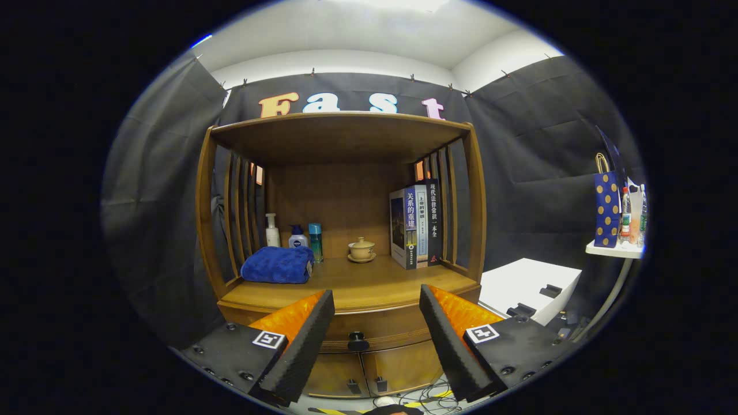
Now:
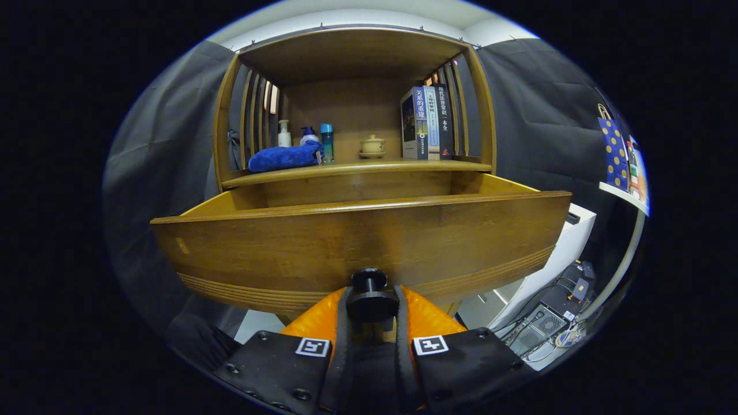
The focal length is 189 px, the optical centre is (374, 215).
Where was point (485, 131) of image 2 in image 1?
[476, 249]
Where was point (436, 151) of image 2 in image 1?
[424, 259]
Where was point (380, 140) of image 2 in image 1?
[369, 246]
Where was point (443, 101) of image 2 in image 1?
[434, 202]
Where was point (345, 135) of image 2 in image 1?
[334, 233]
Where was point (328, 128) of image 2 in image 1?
[317, 229]
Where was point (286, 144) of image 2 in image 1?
[274, 242]
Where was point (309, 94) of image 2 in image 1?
[296, 181]
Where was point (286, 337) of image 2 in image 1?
on the gripper
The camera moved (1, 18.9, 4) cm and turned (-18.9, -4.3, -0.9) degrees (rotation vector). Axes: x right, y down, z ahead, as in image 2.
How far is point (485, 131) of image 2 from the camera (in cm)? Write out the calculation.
Same point in image 1: (476, 249)
Lens distortion: too large to triangulate
Depth ≈ 33.7 cm
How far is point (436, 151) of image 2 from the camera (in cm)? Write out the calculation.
Same point in image 1: (424, 259)
Lens distortion: too large to triangulate
Depth ≈ 50.8 cm
